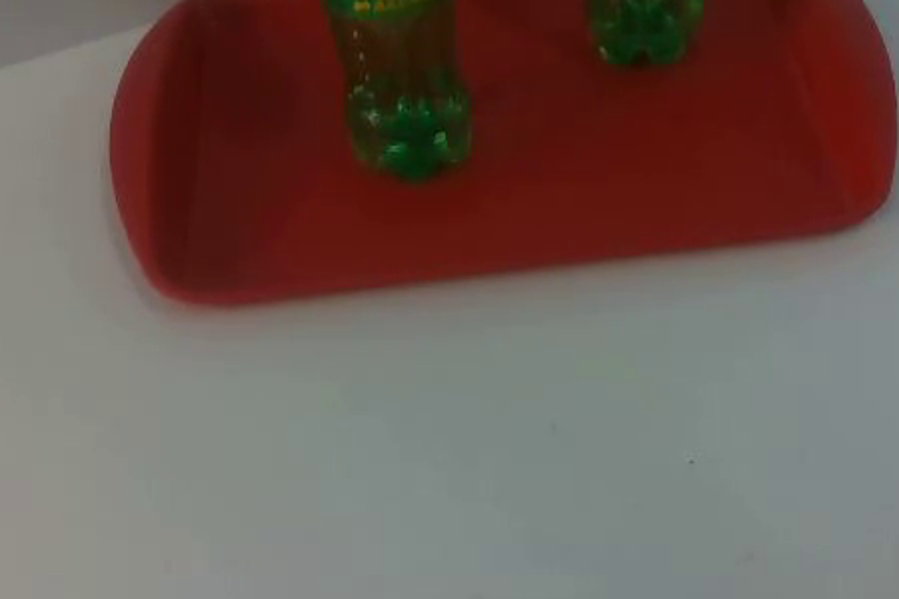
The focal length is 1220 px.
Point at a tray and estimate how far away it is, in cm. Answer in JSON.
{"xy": [532, 166], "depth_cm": 61.6}
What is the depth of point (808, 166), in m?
0.602
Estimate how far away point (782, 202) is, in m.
0.586
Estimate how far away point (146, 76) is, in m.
0.630
